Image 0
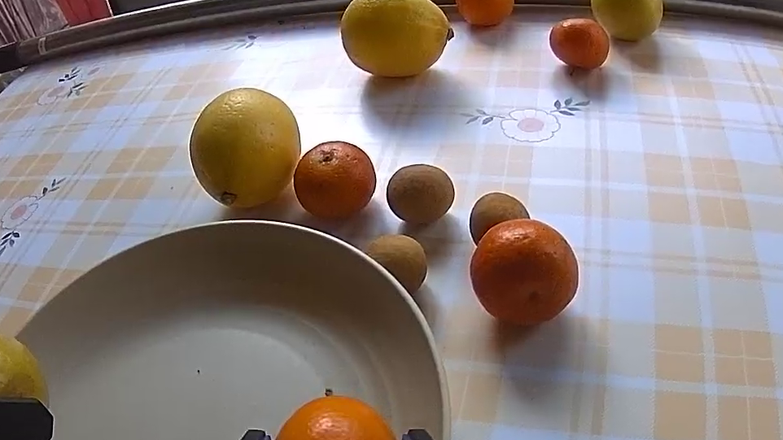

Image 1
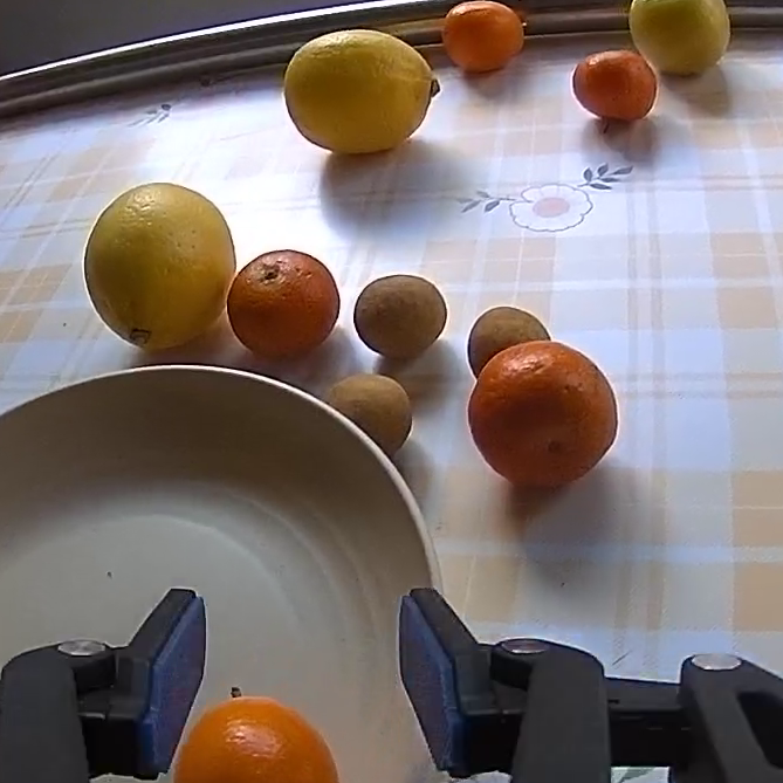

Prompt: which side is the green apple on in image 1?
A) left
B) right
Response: B)

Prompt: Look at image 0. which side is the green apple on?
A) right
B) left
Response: A)

